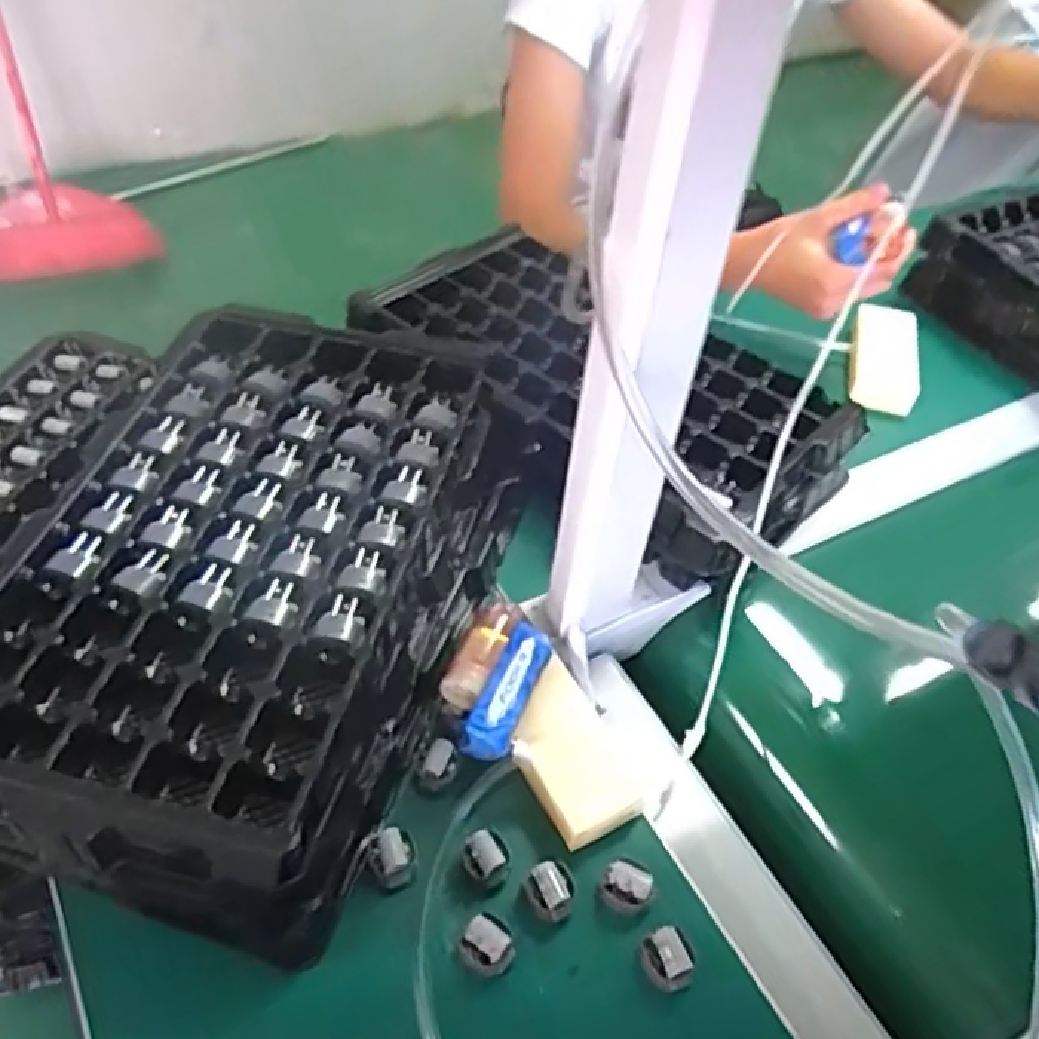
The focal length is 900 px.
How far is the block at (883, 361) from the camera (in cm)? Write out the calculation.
Edges: (883, 306), (884, 414)
Actual size ≈ 9.5 cm
Size in the image = √((884 − 883)² + (414 − 306)²) = 108 px
Depth = focal length × actual size ÷ size in the image = 900 × 9.5 ÷ 108 = 79.2 cm
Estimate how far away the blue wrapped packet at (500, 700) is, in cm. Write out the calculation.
Edges: (533, 627), (476, 760)
Actual size ≈ 8.2 cm
Size in the image = √((533 − 476)² + (760 − 627)²) = 145 px
Depth = focal length × actual size ÷ size in the image = 900 × 8.2 ÷ 145 = 50.9 cm
